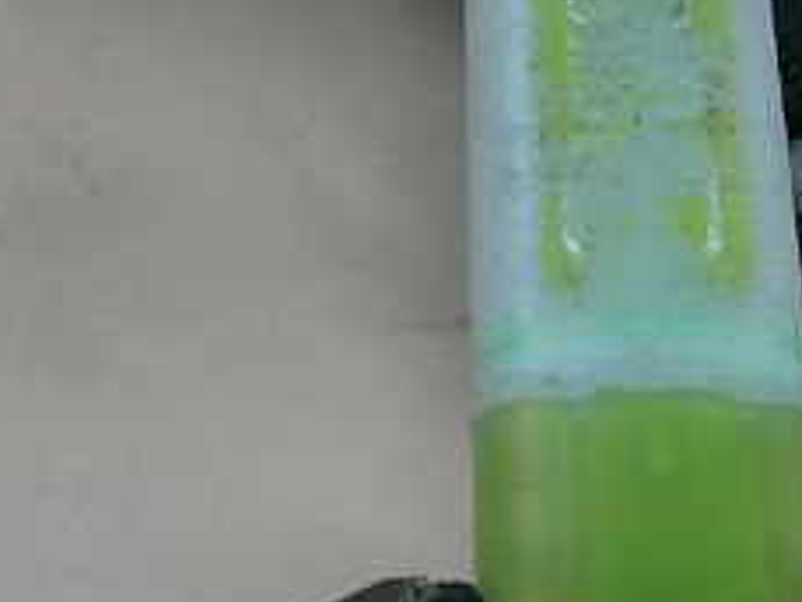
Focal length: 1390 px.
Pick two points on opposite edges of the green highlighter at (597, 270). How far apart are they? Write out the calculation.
Real span ≈ 2.4 cm
Edge pixels: (475, 275), (797, 264)
Span in pixels = √((797 − 475)² + (275 − 264)²) = 322 px
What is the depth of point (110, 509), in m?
0.186
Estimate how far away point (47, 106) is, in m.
0.202
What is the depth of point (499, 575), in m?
0.092
